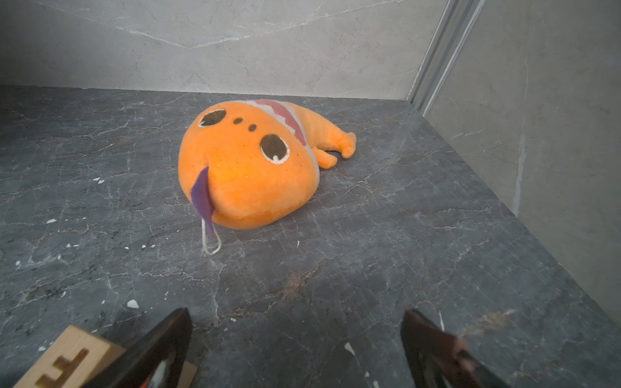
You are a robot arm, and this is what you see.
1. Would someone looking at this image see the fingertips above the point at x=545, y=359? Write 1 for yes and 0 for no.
1.
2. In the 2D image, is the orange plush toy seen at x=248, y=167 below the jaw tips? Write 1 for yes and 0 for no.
0.
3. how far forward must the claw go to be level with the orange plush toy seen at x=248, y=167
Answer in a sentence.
Measured along the approach axis, the fingertips are short of the orange plush toy seen at x=248, y=167 by 0.076 metres.
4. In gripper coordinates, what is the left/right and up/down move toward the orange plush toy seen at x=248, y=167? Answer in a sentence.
The in-plane displacement from the gripper axis to the orange plush toy seen at x=248, y=167 amounts to 0.037 metres left and 0.037 metres up.
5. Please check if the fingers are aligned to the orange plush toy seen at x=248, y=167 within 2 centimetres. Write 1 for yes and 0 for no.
0
